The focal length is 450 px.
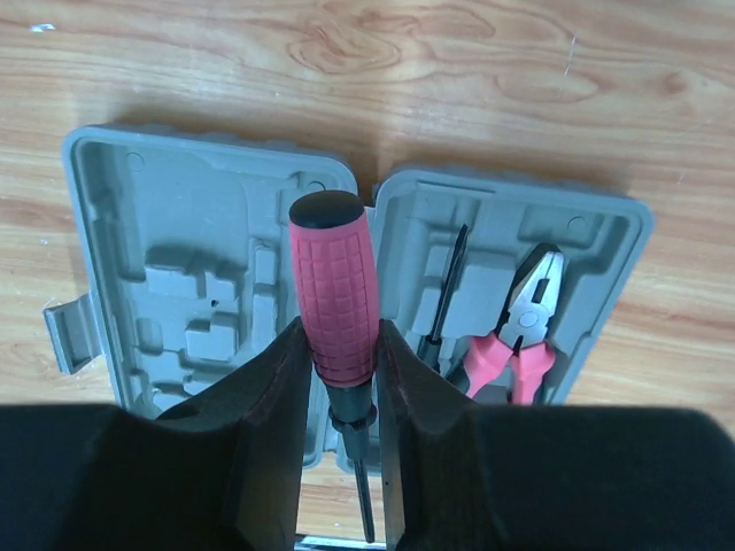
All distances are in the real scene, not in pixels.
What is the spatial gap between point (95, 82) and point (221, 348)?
0.138 m

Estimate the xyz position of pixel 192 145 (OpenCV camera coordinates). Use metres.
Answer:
(-0.070, -0.052, 0.181)

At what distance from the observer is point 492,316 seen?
0.225m

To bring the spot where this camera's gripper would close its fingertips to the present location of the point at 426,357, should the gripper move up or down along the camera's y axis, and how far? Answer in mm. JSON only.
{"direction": "down", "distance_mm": 26}

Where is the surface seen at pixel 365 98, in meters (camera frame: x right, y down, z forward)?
(0.001, -0.075, 0.191)

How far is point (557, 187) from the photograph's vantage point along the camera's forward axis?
7.49 inches

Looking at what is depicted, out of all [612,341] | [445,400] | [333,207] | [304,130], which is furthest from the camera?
[612,341]

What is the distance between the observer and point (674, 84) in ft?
0.610

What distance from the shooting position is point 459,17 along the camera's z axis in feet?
0.572

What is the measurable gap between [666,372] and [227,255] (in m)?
0.266

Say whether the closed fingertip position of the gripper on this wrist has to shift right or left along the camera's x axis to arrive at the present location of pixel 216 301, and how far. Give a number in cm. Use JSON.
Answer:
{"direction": "left", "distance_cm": 7.1}

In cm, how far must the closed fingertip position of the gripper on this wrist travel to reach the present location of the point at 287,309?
9.3

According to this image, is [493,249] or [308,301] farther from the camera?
[493,249]

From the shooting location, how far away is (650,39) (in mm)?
177

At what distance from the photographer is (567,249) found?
0.698 feet

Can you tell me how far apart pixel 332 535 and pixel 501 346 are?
0.246m

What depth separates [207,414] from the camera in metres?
0.072

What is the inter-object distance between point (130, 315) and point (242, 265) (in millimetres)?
71

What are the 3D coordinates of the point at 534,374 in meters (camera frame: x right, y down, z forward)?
(0.091, 0.055, 0.238)

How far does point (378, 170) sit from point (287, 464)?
14.3cm

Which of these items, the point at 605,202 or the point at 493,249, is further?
the point at 493,249

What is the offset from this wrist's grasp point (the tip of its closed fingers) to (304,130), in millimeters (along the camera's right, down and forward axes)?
(-20, -83, 49)

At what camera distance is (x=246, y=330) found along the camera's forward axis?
0.786 feet

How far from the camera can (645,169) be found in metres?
0.205

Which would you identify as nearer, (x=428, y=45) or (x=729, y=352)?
(x=428, y=45)

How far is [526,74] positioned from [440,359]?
14.7 centimetres

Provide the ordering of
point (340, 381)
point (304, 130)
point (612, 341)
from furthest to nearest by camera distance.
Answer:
point (612, 341) > point (304, 130) > point (340, 381)
